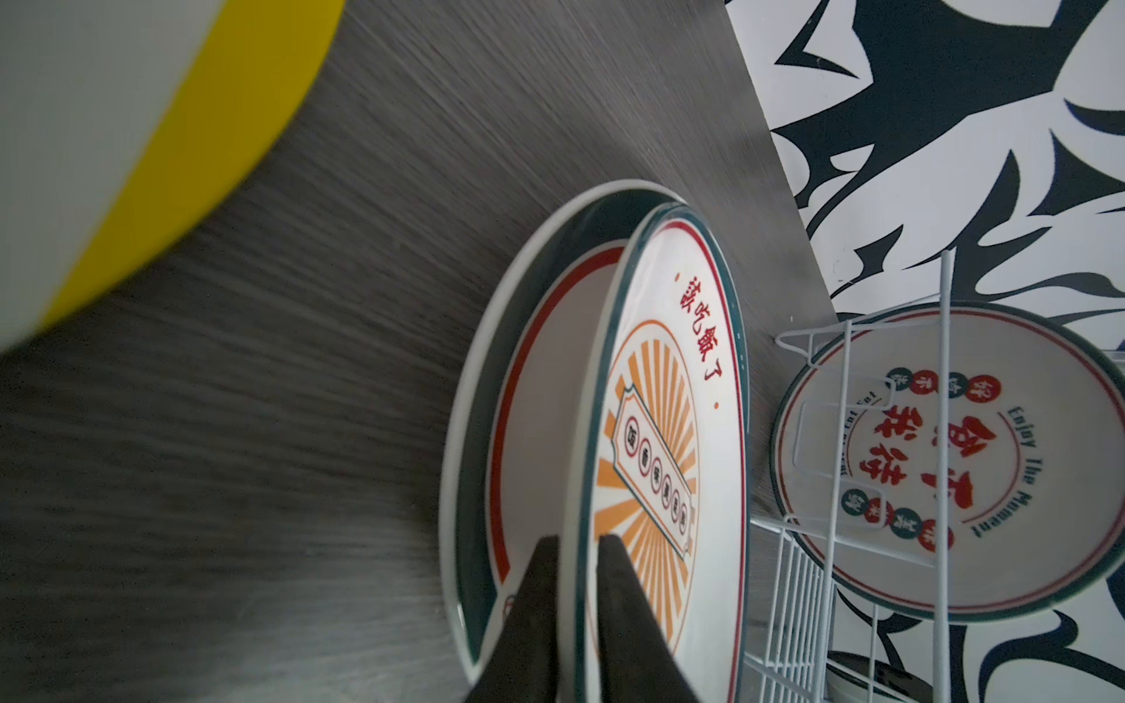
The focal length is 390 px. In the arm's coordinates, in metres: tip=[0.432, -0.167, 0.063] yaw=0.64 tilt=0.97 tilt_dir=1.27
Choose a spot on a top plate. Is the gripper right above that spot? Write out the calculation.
Top plate: pixel (1037, 406)
Where the gripper would land: (467, 513)
Offset right in the image ≈ 0.290 m
Offset up in the image ≈ 0.015 m
Image right, in the arm's axes = (cos(yaw), sin(yaw)) = (cos(0.64), sin(0.64)) = (0.802, 0.597)
Image up, in the arm's axes = (-sin(yaw), cos(yaw)) = (-0.597, 0.802)
Move = offset right × image right + offset up × image up = 0.290 × (0.802, 0.597) + 0.015 × (-0.597, 0.802) = (0.224, 0.185) m
New position = tip + move = (0.432, -0.167) + (0.224, 0.185) = (0.656, 0.018) m
Length of the move = √(0.224² + 0.185²) = 0.291 m
Lined up (within 0.02 m)? 0.291 ≥ 0.02, so no
